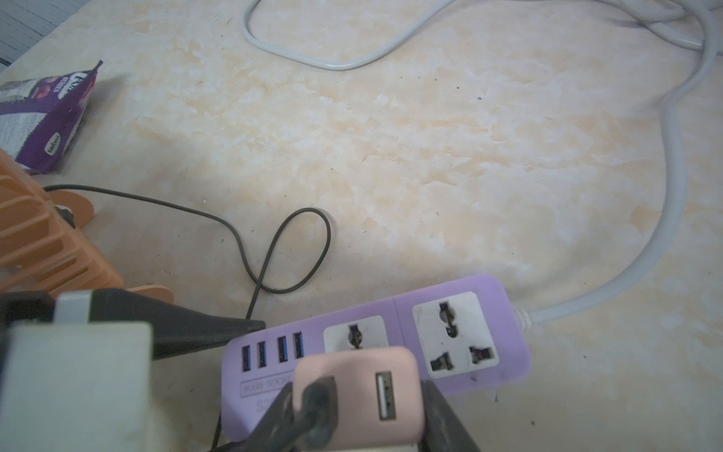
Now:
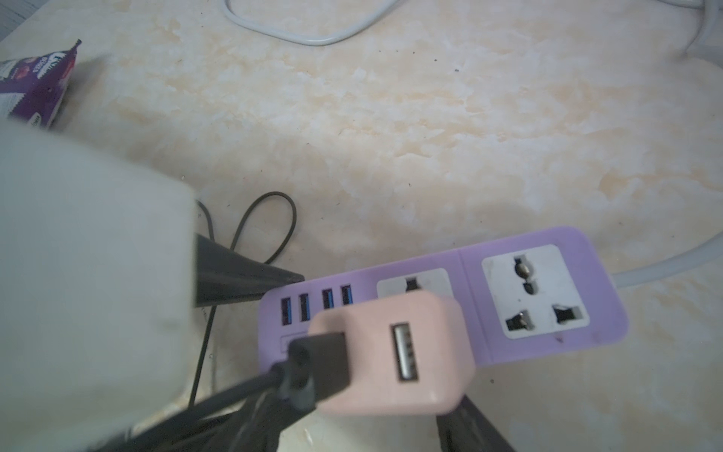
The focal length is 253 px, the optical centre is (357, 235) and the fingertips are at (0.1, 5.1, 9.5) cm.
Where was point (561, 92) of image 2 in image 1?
[585, 122]
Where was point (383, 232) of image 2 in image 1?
[412, 262]
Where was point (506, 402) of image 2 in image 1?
out of view
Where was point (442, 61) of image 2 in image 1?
[464, 89]
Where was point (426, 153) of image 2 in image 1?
[453, 181]
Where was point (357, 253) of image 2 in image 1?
[386, 283]
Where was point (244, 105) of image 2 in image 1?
[266, 128]
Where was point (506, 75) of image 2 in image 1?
[529, 104]
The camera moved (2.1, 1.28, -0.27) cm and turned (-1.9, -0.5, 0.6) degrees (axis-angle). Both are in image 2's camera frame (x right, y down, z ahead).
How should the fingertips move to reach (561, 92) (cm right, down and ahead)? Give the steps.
Same point in image 1: (585, 122)
Lens distortion: small
Corrected for the turn = (585, 122) rotated by (1.9, 0.5, -0.6) degrees = (591, 108)
Parallax in x = 591 − 561 = 30 px
Pixels from centre = 591 − 357 = 234 px
Depth = (focal length × move right − pixels from centre × move ahead) ÷ parallax = (253 × 2.1 − 234 × (-0.27)) ÷ 30 = (531.3 − (-63.18)) ÷ 30 = 594.48 ÷ 30 = 19.8 cm
Right of the camera ≈ 15.9 cm
Down from the camera ≈ -10.5 cm
Offset = (right, down, depth) − fingertips = (15.9, -10.5, 19.8) − (0.1, 5.1, 9.5) = (15.8, -15.6, 10.3) cm
Is that point where the fingertips would close? no
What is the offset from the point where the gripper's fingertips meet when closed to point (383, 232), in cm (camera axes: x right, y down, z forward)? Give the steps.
Same point in image 1: (412, 262)
Lens distortion: small
Corrected for the turn = (412, 262) rotated by (1.9, 0.5, -0.6) degrees = (414, 253)
Parallax in x = 414 − 383 = 31 px
Pixels from centre = 414 − 357 = 57 px
Depth = (focal length × move right − pixels from centre × move ahead) ÷ parallax = (253 × 2.1 − 57 × (-0.27)) ÷ 31 = (531.3 − (-15.39)) ÷ 31 = 546.69 ÷ 31 = 17.6 cm
Right of the camera = (x − centre x) × depth ÷ focal length = (383 − 357) × 17.6 ÷ 253 = 1.8 cm
Down from the camera = (y − centre y) × depth ÷ focal length = (232 − 235) × 17.6 ÷ 253 = -0.2 cm
Offset = (right, down, depth) − fingertips = (1.8, -0.2, 17.6) − (0.1, 5.1, 9.5) = (1.7, -5.3, 8.1) cm
Is that point where the fingertips would close? no
